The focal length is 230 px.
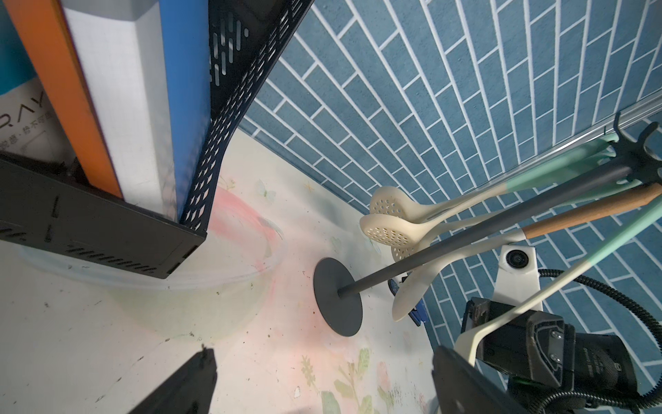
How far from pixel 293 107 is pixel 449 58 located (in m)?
0.294

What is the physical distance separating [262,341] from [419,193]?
0.611 metres

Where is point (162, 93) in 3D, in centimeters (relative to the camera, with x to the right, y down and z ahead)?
(-9.9, -7.4, 14.4)

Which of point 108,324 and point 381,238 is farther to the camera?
point 381,238

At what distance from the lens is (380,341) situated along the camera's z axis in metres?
0.480

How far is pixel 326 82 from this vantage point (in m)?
0.420

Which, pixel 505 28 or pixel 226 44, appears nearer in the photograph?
pixel 226 44

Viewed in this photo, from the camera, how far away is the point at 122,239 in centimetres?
17.8

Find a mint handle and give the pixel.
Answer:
[616, 239]

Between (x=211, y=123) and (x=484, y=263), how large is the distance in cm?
77.8

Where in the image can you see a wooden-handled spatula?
[412,297]

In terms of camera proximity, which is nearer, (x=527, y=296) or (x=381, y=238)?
(x=527, y=296)

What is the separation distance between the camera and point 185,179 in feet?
0.811

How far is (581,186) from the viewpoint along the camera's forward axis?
8.55 inches

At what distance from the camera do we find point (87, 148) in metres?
0.133

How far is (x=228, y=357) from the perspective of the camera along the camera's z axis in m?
0.248

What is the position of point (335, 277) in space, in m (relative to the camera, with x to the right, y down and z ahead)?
(0.023, 0.103, 0.451)

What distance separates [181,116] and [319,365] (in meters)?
0.330

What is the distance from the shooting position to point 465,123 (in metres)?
0.534
